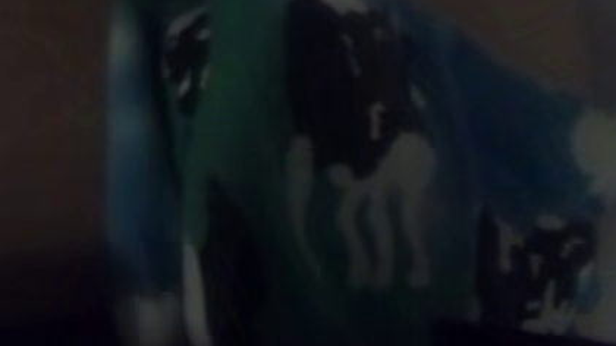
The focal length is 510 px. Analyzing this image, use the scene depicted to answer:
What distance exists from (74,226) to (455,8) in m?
0.166

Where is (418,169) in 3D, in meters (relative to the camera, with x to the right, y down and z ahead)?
(0.021, -0.001, 0.096)

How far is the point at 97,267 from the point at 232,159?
43 millimetres

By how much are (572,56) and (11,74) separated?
0.343 metres

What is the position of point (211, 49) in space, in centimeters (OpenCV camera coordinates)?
(-1.4, -1.9, 7.4)

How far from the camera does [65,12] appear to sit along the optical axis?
0.089m

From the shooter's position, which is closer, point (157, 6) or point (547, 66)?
point (157, 6)

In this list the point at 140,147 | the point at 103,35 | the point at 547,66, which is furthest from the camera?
the point at 547,66

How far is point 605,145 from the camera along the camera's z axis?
0.529 feet

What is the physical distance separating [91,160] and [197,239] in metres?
0.038

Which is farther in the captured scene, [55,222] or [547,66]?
[547,66]

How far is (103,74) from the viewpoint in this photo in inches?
3.47

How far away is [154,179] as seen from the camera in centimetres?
7.1

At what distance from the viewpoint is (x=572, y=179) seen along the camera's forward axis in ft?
0.495

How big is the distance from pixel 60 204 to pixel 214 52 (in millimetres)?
45

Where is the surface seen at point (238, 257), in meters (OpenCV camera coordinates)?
(-0.010, 0.012, 0.073)

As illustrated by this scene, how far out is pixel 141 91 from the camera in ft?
0.236

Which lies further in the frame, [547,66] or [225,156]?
[547,66]

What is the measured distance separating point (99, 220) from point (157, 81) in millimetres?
38

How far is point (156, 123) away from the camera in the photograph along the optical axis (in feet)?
0.236

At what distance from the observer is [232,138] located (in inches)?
2.92

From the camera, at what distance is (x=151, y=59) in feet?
0.238

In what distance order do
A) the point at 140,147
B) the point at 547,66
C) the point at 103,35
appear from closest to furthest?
the point at 140,147, the point at 103,35, the point at 547,66
